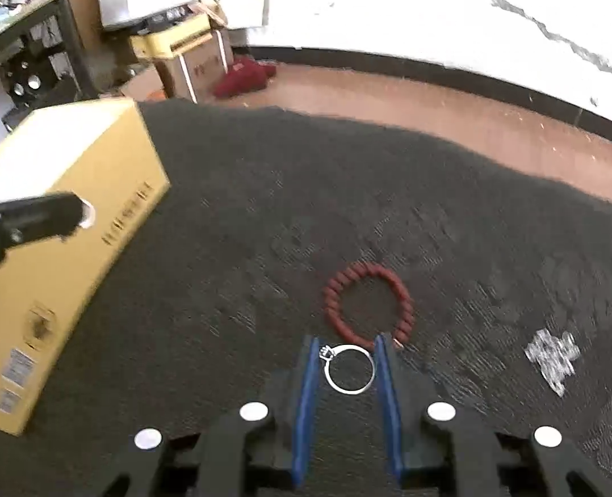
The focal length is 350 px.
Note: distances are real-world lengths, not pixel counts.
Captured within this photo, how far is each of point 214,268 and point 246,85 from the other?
133.7 cm

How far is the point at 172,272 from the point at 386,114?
1.119 m

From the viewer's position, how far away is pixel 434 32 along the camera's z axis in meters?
1.135

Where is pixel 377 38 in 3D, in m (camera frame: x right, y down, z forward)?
(0.277, -0.907, 1.273)

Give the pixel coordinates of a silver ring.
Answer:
(349, 369)

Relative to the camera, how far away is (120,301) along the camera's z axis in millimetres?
270

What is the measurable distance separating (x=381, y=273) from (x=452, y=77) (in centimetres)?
135.7

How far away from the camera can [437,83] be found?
4.257 ft

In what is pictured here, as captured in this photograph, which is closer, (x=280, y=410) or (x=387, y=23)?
(x=280, y=410)

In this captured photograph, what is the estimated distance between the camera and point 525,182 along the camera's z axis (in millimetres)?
303

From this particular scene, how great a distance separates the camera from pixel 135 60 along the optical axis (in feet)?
4.045

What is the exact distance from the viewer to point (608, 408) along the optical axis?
158mm

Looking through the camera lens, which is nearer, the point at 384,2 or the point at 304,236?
the point at 304,236

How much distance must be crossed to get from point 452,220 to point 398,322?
110mm

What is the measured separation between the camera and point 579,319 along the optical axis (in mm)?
206

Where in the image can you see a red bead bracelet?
[369,304]

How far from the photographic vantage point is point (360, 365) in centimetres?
21.6

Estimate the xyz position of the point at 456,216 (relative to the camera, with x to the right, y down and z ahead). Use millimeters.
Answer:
(131, -29, 283)
